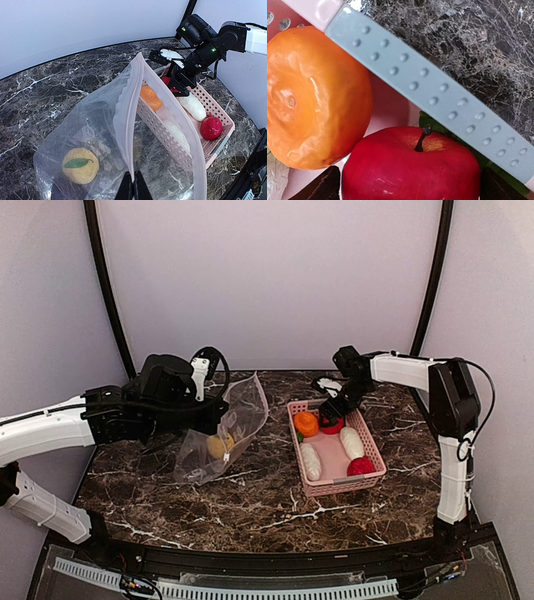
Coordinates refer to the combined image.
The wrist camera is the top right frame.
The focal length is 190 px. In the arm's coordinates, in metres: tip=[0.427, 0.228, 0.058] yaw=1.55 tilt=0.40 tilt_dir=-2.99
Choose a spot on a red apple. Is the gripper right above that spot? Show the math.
Red apple: pixel (409, 171)
Spot straight below the gripper: (409, 178)
Offset right in the image ≈ 0.003 m
Offset up in the image ≈ 0.018 m
Image right, in the arm's axes = (cos(yaw), sin(yaw)) = (cos(1.55), sin(1.55)) = (0.021, 1.000)
Image up, in the arm's axes = (-sin(yaw), cos(yaw)) = (-1.000, 0.021)
Move = offset right · image right + offset up · image up = 0.003 · (0.021, 1.000) + 0.018 · (-1.000, 0.021) = (-0.018, 0.003) m
Target = tip + move = (0.427, 0.228) + (-0.018, 0.003) = (0.409, 0.231) m
Distance to move = √((-0.018)² + 0.003²) = 0.018 m
Lined up (within 0.02 m)? 0.018 < 0.02, so yes
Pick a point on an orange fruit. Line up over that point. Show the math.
Orange fruit: pixel (310, 96)
Spot straight below the gripper: (409, 178)
Offset right in the image ≈ -0.043 m
Offset up in the image ≈ 0.047 m
Image right, in the arm's axes = (cos(yaw), sin(yaw)) = (cos(1.55), sin(1.55)) = (0.021, 1.000)
Image up, in the arm's axes = (-sin(yaw), cos(yaw)) = (-1.000, 0.021)
Move = offset right · image right + offset up · image up = -0.043 · (0.021, 1.000) + 0.047 · (-1.000, 0.021) = (-0.048, -0.042) m
Target = tip + move = (0.427, 0.228) + (-0.048, -0.042) = (0.379, 0.186) m
Distance to move = √((-0.048)² + (-0.042)²) = 0.064 m
Lined up before the move (within 0.02 m)? 0.064 ≥ 0.02, so no
